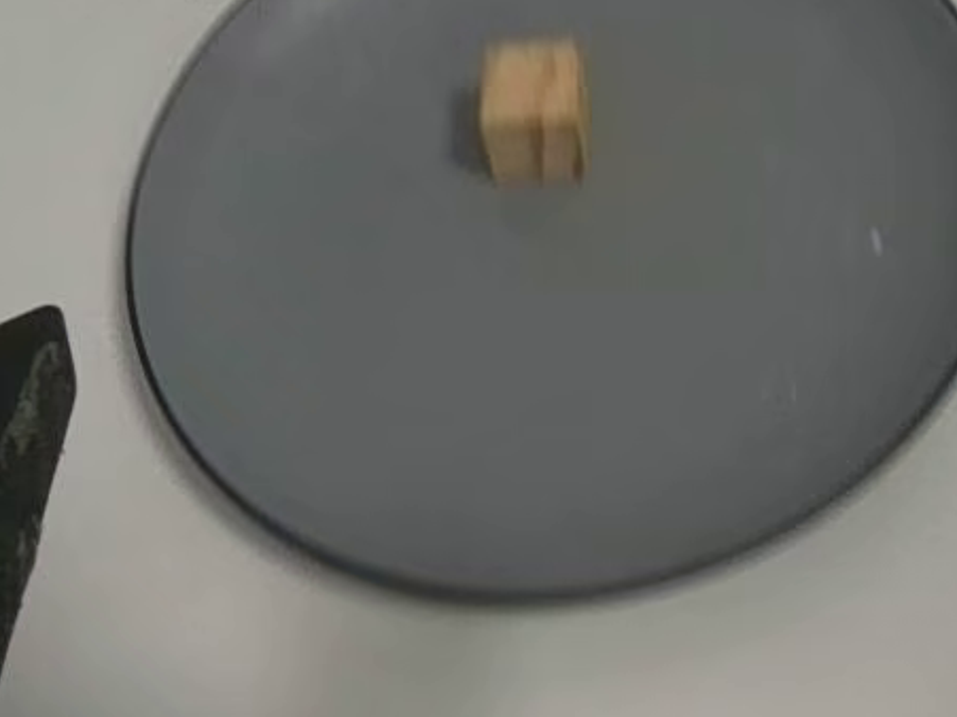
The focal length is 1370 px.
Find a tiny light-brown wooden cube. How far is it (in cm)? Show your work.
Location: (535, 85)
Edge pixels: (530, 42), (536, 182)
Apparent span = sqrt((536 - 530)**2 + (182 - 42)**2) = 140 px
Physical span ~ 3.6 cm
Distance = focal length * physical span / apparent span = 1370 * 3.6 / 140 = 35.2 cm
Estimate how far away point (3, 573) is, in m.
0.101
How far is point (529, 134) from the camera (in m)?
0.353
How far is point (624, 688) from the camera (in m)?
0.314
